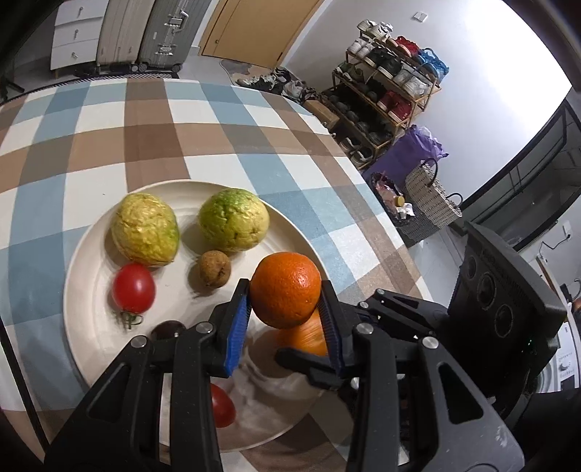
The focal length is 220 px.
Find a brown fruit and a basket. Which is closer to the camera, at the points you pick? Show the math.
Brown fruit: pixel (214, 269), depth ≈ 14.1 cm
Basket: pixel (428, 207), depth ≈ 90.4 cm
Compare the depths: 14.1 < 90.4
Answer: brown fruit
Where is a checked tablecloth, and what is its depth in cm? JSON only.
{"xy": [145, 127], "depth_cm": 20.5}
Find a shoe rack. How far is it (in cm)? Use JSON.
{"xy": [385, 84], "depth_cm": 121.5}
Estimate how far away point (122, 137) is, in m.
0.183
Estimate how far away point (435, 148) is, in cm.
103.9
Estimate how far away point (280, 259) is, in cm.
11.3
